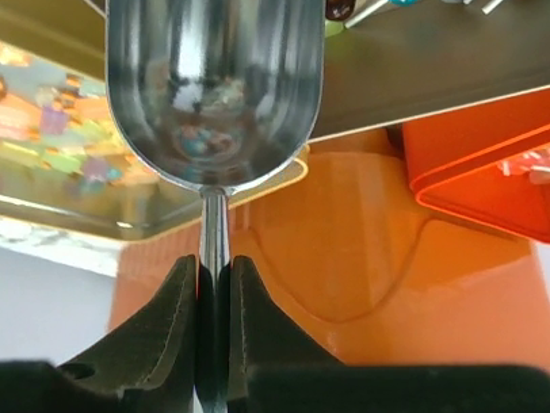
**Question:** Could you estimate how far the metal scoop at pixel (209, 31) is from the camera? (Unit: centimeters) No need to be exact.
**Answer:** roughly 13 cm

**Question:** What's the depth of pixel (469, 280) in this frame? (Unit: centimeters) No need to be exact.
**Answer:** roughly 33 cm

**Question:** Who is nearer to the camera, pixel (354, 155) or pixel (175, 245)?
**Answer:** pixel (354, 155)

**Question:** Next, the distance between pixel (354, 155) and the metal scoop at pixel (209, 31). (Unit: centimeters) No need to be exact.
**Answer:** roughly 21 cm

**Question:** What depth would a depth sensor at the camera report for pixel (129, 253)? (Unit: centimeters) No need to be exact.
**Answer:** roughly 50 cm

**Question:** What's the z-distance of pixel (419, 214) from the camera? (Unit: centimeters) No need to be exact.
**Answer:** roughly 32 cm

